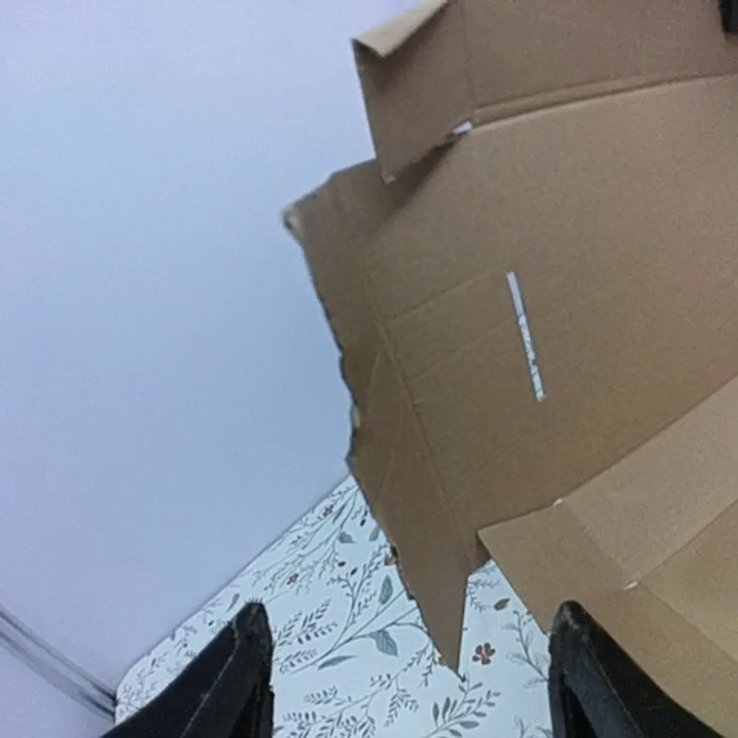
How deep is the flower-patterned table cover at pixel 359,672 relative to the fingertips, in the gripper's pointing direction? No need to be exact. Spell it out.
Six inches.
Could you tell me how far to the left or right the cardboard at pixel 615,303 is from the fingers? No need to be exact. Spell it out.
Right four inches.
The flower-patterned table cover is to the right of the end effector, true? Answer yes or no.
No.
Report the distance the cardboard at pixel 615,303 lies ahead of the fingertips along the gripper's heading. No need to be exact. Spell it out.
Six inches.
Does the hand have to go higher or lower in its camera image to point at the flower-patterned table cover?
Down.
